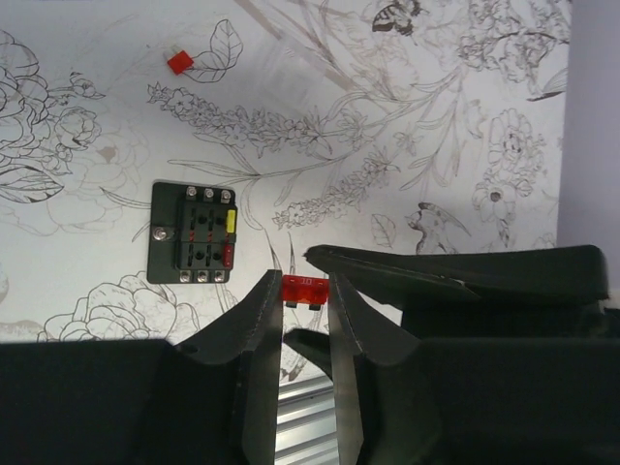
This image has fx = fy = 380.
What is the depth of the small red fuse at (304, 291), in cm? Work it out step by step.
True size ≈ 1.0 cm
Edge pixels: (303, 303), (306, 277)
Size in pixels = sqrt((306 - 303)^2 + (303 - 277)^2) = 26 px
Distance = focal length * true size / size in pixels = 380 * 1.0 / 26 = 14.6 cm
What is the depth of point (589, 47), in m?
0.590
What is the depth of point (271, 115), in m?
0.361
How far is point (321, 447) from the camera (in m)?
0.417
